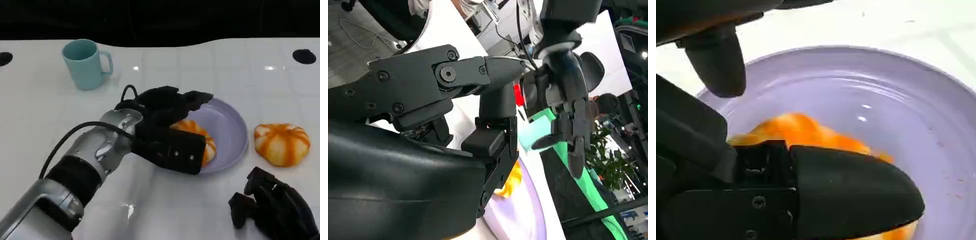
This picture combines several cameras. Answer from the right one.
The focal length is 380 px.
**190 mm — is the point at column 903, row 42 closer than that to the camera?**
no

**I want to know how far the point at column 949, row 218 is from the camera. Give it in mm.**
201

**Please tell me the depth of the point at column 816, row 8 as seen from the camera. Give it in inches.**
15.9

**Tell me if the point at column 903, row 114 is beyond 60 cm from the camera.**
no

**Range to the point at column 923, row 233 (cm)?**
19.6

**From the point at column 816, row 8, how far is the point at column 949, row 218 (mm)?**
275

